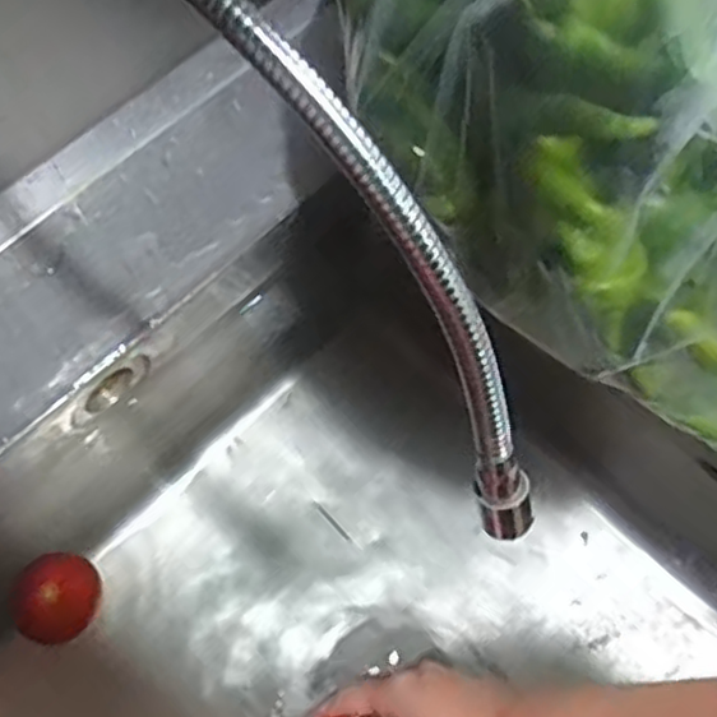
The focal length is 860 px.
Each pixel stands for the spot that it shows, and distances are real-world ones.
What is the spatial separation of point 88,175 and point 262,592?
13.71 inches

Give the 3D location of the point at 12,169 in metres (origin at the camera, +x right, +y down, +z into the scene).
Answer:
(-0.227, -0.124, 0.559)

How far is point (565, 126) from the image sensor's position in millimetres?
399

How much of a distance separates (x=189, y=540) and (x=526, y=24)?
483 mm

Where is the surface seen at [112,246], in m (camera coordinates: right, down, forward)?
(-0.160, -0.073, 0.559)

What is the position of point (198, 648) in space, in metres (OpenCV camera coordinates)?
(-0.125, 0.225, 0.670)

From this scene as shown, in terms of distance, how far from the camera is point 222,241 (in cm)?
57.4

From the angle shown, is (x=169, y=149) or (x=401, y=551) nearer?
(x=169, y=149)

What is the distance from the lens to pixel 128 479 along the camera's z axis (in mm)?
703

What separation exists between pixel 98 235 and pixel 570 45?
12.58 inches

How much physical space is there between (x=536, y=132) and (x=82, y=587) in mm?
404

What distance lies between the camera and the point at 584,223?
1.304ft

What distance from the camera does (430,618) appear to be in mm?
676

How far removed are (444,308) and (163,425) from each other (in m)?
0.45

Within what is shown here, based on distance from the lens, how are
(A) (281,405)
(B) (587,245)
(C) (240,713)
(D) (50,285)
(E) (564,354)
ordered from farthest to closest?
1. (A) (281,405)
2. (C) (240,713)
3. (D) (50,285)
4. (E) (564,354)
5. (B) (587,245)

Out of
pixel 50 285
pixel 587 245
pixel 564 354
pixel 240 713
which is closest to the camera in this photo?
pixel 587 245

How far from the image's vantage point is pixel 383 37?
1.621 feet

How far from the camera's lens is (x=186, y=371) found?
0.71 metres

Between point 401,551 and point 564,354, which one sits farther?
point 401,551

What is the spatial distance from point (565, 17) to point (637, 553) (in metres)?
0.46

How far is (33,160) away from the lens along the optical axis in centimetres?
56.7

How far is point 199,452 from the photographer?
73.4cm

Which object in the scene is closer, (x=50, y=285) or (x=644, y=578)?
(x=50, y=285)
